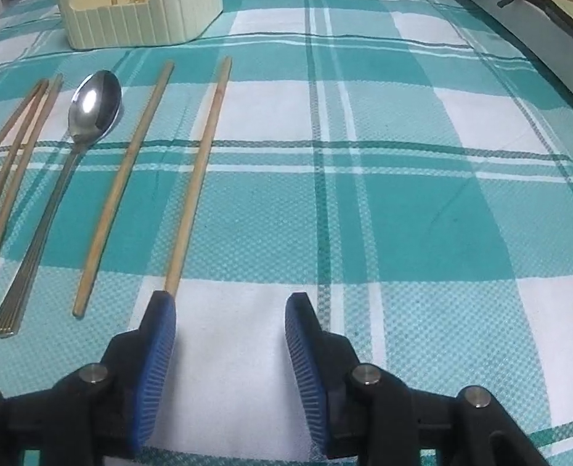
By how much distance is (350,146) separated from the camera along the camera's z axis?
219 millimetres

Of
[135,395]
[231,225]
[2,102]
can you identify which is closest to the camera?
[135,395]

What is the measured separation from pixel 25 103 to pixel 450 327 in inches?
13.55

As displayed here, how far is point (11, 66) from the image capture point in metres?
0.313

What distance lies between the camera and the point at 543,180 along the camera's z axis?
0.665ft

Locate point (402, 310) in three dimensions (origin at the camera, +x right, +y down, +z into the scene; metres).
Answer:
(0.049, 0.033, 0.151)

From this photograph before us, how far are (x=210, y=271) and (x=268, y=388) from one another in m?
0.058

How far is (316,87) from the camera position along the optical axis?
261 millimetres

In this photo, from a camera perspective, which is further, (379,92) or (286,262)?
(379,92)

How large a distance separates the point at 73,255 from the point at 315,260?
116mm

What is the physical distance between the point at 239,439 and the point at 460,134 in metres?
0.220

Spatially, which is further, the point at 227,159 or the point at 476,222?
the point at 227,159

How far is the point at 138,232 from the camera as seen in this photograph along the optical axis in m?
0.173

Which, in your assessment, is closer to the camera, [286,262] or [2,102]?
[286,262]

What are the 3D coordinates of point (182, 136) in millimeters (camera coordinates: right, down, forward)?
(-64, -60, 223)

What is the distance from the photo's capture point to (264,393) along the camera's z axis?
128 mm

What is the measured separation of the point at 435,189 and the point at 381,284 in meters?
0.071

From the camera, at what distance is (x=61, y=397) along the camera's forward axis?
62 mm

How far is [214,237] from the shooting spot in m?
0.174

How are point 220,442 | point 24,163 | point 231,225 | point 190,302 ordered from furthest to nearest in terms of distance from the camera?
point 24,163
point 231,225
point 190,302
point 220,442

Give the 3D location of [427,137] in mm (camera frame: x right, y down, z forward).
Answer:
(92, -59, 226)

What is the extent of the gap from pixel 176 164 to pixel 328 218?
91 millimetres

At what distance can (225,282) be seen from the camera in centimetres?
15.8
